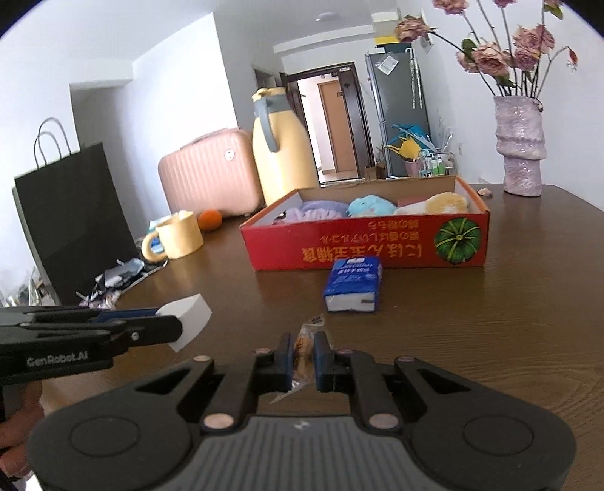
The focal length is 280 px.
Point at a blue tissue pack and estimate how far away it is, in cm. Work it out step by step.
Pixel: (352, 289)
Edge pixels: (326, 284), (380, 284)
Size in the image = 380 - 326 = 54 px
Actual size: about 5.6 cm
Distance from the camera = focal length * actual size / size in the image = 280 * 5.6 / 54 = 29.0 cm
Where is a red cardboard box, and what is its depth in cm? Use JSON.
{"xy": [339, 246], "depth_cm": 34.9}
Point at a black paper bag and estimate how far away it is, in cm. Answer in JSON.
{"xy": [71, 223], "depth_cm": 46.4}
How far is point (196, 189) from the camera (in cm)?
72.8
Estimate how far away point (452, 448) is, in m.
0.046
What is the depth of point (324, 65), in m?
3.793
